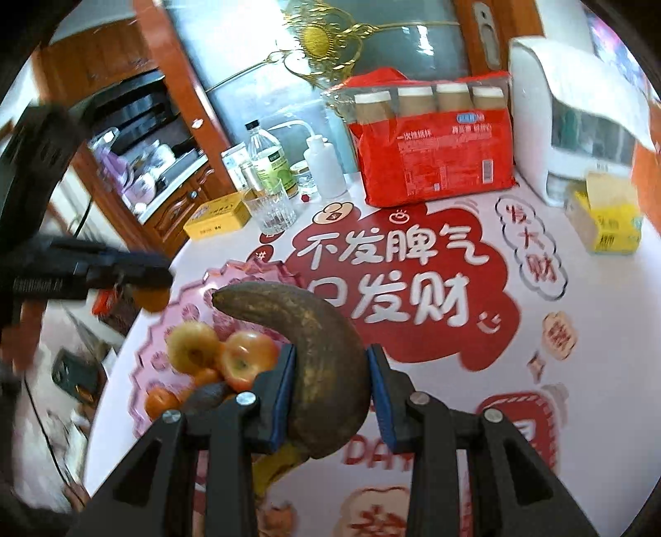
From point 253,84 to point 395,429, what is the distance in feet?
2.19

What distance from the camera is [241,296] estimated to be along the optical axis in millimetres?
148

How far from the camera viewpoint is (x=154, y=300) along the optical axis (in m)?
0.14

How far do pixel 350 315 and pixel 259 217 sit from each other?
27.2 centimetres

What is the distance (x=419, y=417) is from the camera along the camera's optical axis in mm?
70

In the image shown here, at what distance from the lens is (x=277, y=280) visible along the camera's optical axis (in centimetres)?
28.7

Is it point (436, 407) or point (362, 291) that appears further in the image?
point (362, 291)

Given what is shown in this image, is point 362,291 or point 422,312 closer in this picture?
point 422,312

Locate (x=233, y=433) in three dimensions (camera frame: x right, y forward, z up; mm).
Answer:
(-29, 61, -44)

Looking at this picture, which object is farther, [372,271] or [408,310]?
[372,271]

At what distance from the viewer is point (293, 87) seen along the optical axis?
0.44 m

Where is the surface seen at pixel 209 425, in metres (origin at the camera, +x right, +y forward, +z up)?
(-0.041, 0.068, -0.047)

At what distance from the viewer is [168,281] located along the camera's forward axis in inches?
5.71

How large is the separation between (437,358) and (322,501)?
18.3 centimetres

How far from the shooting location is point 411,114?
297mm

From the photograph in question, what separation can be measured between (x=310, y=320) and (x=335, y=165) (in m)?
0.42

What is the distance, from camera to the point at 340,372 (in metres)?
0.10

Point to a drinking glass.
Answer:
(271,209)

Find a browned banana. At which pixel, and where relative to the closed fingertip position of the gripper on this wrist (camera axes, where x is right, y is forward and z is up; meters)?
[326, 351], offset (-0.003, -0.025, 0.008)
